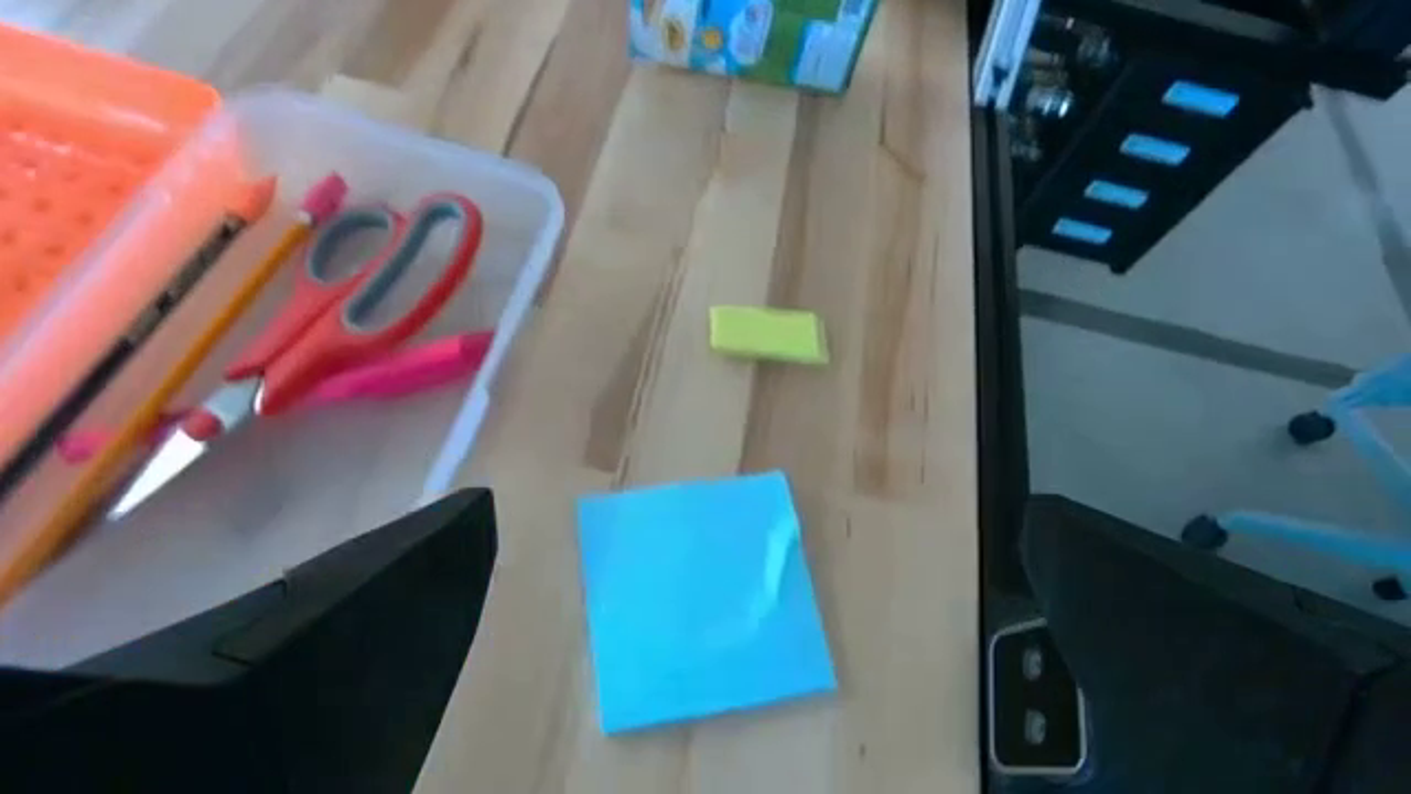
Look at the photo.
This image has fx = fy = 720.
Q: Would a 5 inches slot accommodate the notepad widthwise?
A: yes
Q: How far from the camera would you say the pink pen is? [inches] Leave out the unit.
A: 9.8
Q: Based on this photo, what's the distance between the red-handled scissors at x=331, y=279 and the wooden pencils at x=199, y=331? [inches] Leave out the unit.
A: 1.9
